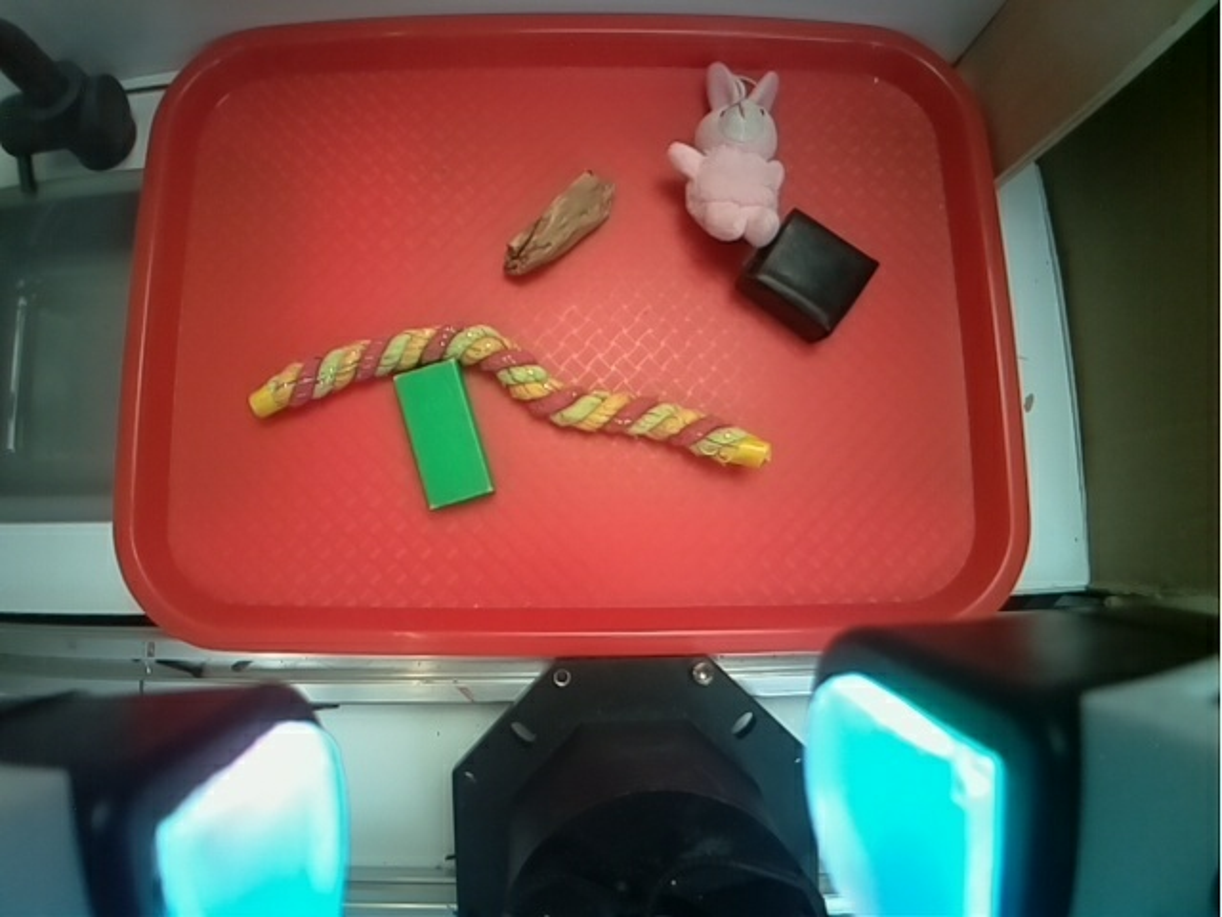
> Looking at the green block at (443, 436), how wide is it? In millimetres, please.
approximately 29 millimetres
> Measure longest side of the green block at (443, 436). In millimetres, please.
approximately 60 millimetres
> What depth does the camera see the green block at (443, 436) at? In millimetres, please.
approximately 267 millimetres
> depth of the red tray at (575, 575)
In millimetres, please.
approximately 277 millimetres
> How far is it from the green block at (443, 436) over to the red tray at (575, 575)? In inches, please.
approximately 3.3 inches
